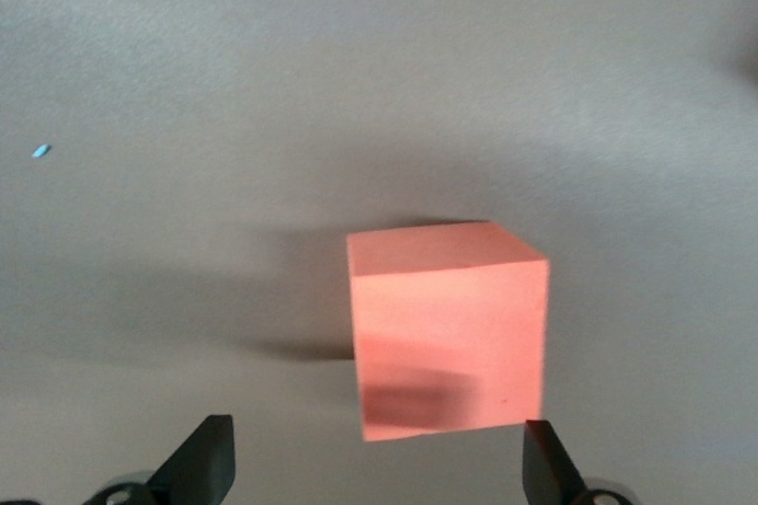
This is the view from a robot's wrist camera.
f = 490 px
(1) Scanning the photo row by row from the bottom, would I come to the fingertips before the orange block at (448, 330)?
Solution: Yes.
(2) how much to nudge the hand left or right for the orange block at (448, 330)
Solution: 2 centimeters to the right, roughly.
